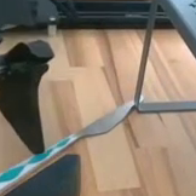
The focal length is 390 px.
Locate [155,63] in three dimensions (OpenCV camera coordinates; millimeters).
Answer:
(81, -48, 543)

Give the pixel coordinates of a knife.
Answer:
[40, 160]

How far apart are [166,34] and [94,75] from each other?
172 mm

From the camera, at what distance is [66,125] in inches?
16.83

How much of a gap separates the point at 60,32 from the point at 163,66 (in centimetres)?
16.2

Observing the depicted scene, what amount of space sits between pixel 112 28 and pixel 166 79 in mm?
145

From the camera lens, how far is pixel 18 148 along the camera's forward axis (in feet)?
1.293

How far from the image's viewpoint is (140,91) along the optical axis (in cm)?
45.0

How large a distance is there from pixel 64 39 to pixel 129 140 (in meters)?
0.219

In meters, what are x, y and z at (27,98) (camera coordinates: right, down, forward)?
(-0.061, 0.001, 0.349)

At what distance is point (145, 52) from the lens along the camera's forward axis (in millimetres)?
413

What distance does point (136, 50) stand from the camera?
56.6cm

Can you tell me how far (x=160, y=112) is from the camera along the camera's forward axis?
45.9 centimetres

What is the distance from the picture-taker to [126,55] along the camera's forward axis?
0.554 meters

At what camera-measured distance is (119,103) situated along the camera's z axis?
464mm
